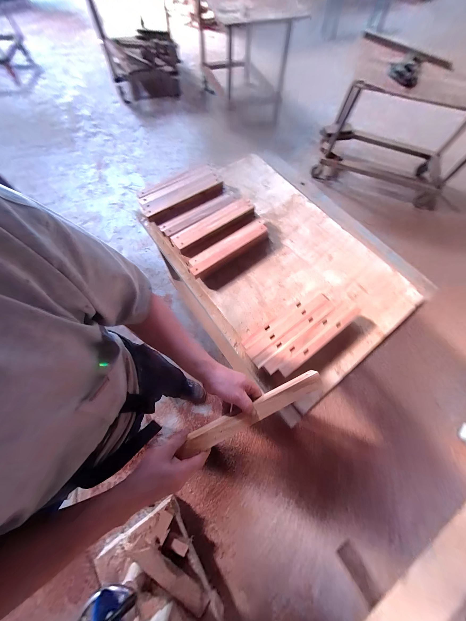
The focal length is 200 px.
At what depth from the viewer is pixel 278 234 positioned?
770 millimetres

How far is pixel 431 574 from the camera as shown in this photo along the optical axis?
322 mm

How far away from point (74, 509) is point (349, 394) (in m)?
1.473

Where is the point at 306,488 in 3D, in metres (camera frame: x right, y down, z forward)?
(0.385, 0.928, 1.028)

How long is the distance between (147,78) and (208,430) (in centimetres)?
284.3

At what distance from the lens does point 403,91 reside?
1.269 metres

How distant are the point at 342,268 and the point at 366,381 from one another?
3.224ft

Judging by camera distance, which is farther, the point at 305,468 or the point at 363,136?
the point at 363,136

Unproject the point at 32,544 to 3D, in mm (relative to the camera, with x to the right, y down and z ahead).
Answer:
(-250, 292, 246)

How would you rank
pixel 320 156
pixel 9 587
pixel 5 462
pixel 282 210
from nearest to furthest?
pixel 5 462, pixel 9 587, pixel 282 210, pixel 320 156

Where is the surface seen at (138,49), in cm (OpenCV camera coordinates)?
(-82.7, -227.7, 171.8)

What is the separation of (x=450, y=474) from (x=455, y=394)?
0.447m

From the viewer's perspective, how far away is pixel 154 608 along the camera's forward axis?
788mm

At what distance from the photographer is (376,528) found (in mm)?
1114

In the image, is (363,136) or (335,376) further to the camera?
(363,136)

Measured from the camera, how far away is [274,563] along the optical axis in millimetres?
942

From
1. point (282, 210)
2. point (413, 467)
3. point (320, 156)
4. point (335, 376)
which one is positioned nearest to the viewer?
point (335, 376)

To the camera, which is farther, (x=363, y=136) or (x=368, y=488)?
(x=363, y=136)

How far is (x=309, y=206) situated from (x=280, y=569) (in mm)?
1676

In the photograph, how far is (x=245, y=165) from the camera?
895mm

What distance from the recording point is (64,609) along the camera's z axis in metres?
0.832

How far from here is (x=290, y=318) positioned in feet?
2.090

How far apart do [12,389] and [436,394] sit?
192.0 cm
